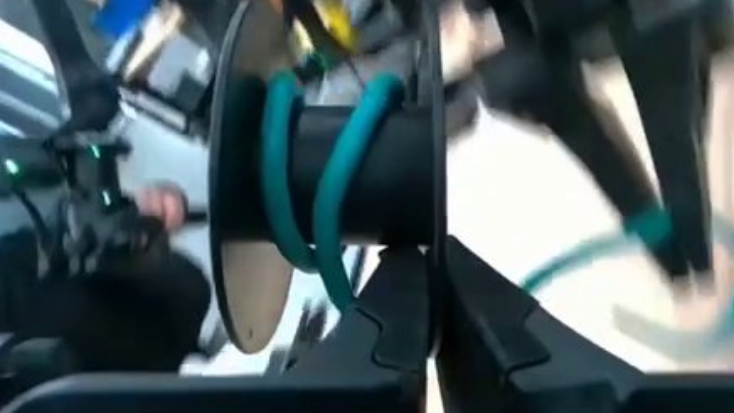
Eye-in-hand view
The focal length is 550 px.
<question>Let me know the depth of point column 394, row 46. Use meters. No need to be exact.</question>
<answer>0.69 m or so.</answer>
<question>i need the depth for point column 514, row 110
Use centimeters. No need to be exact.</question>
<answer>17 cm, roughly.</answer>
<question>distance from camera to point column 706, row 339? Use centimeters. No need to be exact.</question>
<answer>Close to 26 cm.</answer>
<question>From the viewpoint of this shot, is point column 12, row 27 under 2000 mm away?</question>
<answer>No.</answer>
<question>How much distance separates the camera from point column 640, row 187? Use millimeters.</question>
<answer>Close to 163 mm.</answer>
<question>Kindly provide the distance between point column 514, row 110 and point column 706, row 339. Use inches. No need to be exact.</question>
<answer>roughly 7 in</answer>
